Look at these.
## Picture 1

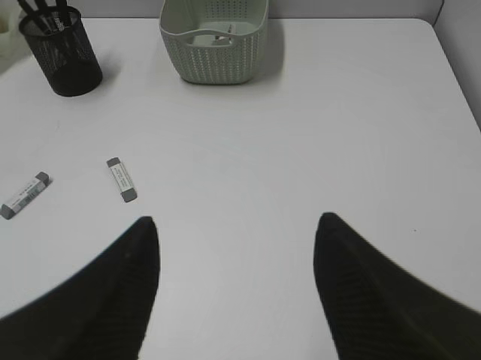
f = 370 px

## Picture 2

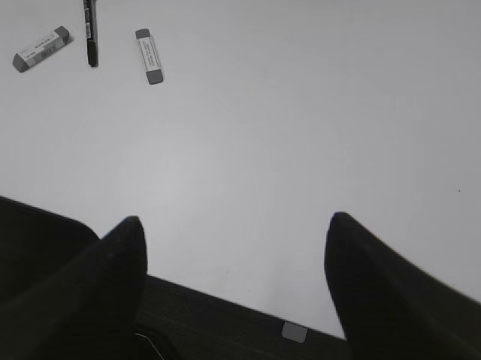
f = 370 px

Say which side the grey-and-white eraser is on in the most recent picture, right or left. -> left
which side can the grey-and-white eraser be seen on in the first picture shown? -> left
